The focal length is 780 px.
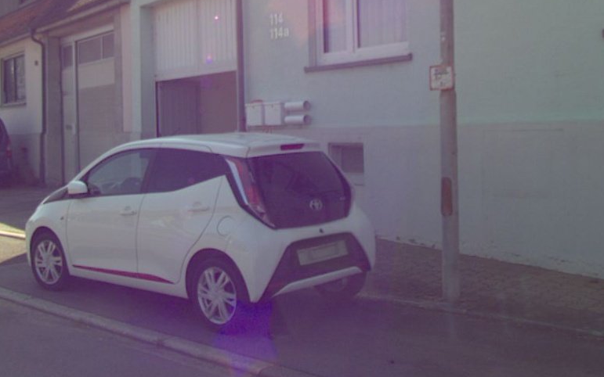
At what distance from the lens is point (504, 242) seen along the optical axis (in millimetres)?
8108

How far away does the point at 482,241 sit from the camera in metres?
8.22

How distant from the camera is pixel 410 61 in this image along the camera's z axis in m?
9.08

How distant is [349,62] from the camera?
9.88 meters

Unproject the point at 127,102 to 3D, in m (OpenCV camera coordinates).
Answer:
(-3.40, -1.61, 14.79)

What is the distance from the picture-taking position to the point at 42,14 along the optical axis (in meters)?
17.4

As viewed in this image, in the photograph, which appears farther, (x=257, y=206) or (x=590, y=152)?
(x=590, y=152)

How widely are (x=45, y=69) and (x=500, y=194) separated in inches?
517

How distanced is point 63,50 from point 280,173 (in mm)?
13817

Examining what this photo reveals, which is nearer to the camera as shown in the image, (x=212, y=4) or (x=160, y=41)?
(x=212, y=4)

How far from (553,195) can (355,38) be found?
3289 millimetres

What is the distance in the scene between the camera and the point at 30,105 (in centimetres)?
1921

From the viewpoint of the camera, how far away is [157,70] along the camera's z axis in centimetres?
1430

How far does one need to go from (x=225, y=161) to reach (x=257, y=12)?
19.1 feet

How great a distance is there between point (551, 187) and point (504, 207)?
1.78 feet

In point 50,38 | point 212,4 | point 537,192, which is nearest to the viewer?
point 537,192

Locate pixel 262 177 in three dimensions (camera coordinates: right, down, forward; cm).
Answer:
(-31, -9, 586)

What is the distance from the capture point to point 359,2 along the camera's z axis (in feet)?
32.4

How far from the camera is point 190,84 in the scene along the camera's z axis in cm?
1489

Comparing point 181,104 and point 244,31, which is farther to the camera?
point 181,104

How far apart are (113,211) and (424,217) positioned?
12.5ft

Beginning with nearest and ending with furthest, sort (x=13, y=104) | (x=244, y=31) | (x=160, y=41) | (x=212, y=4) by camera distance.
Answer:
(x=244, y=31) < (x=212, y=4) < (x=160, y=41) < (x=13, y=104)

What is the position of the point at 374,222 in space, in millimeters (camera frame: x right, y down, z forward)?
(576, 264, 6658)
